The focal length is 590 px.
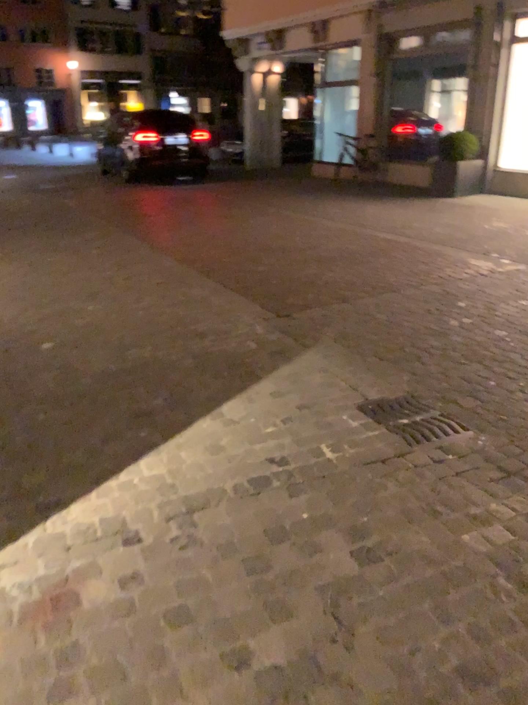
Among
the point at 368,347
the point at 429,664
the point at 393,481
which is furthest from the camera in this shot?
the point at 368,347

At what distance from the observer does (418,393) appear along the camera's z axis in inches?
124

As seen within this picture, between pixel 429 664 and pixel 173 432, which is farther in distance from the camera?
pixel 173 432

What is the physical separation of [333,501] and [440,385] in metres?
1.27

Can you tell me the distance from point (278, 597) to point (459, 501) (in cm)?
85

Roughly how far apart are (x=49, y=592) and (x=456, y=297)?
373 cm

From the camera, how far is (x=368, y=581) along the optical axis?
72.1 inches

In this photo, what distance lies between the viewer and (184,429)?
278 cm

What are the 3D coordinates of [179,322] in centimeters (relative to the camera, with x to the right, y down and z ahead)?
(-61, -16, 430)

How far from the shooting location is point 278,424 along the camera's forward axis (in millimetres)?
2836

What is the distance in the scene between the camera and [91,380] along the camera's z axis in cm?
333

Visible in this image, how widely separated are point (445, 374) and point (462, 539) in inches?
57.4

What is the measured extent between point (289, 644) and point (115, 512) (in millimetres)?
849

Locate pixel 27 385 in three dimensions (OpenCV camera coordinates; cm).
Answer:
(-130, 23, 326)

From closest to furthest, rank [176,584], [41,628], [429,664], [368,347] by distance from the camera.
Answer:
[429,664] < [41,628] < [176,584] < [368,347]

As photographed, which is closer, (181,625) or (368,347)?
(181,625)

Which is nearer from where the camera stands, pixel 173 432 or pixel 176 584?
pixel 176 584

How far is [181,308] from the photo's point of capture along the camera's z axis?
461 cm

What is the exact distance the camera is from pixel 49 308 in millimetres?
4633

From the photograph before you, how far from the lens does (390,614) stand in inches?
67.1

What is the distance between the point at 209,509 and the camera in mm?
2186

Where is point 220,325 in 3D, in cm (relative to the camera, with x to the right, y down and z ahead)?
(-31, -14, 424)

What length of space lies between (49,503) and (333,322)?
2.51 m
